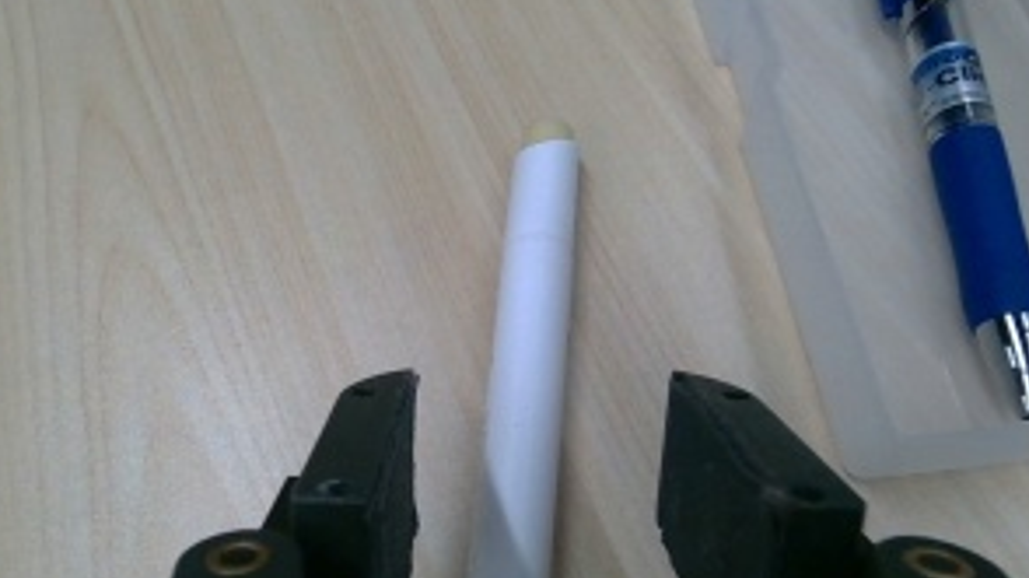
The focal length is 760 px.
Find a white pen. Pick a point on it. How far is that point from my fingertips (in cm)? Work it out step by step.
Where the fingertips would meet: at (524, 419), depth: about 11.2 cm
White pen: at (526, 429), depth: about 12.4 cm
Forward = object depth - fingertip depth = 12.4 - 11.2 = 1.2 cm
Right of the fingertips: about 0.1 cm
Down from the fingertips: about 0.2 cm
Straight-line distance = sqrt(forward^2 + right^2 + down^2) = sqrt(1.2^2 + 0.1^2 + 0.2^2) = 1.2 cm
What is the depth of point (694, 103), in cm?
16.0
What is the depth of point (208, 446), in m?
0.137
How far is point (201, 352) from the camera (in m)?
0.145
